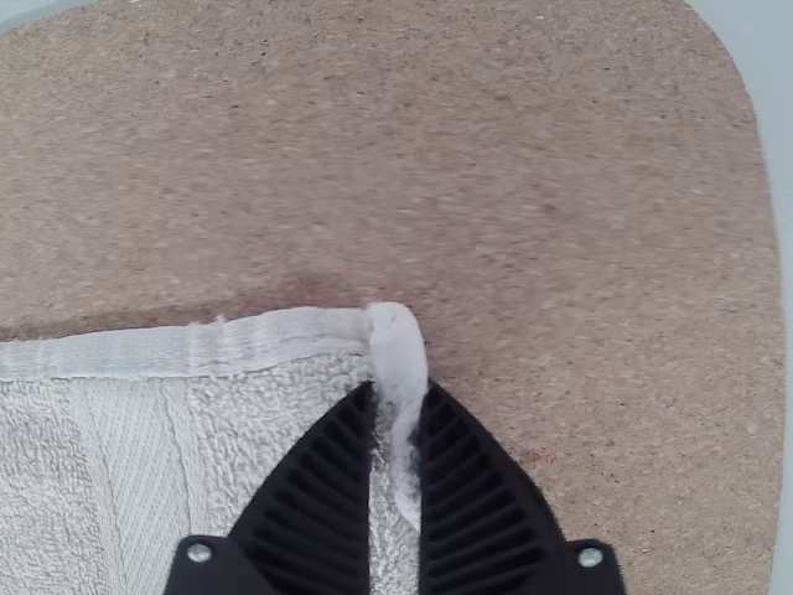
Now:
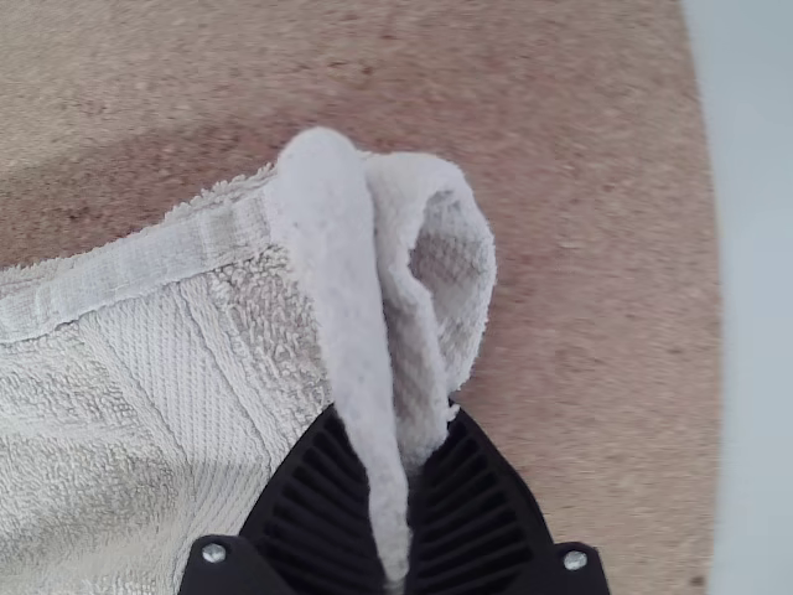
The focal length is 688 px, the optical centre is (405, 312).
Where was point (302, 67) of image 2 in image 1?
hidden
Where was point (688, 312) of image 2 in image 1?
out of view
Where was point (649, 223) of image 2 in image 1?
out of view
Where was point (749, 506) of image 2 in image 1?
out of view
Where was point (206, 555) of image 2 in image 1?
on the gripper
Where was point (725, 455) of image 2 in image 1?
out of view
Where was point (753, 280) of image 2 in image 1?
out of view
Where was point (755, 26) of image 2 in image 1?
out of view
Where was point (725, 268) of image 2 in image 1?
out of view
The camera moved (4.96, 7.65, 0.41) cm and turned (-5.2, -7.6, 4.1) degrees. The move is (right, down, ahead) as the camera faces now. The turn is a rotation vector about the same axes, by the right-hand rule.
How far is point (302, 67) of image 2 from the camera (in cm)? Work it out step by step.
Match in image 1: hidden, so can't triangulate
Estimated depth ~ 12.3 cm
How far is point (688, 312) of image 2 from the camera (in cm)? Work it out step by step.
Match in image 1: out of view, so can't triangulate
Estimated depth ~ 11.9 cm
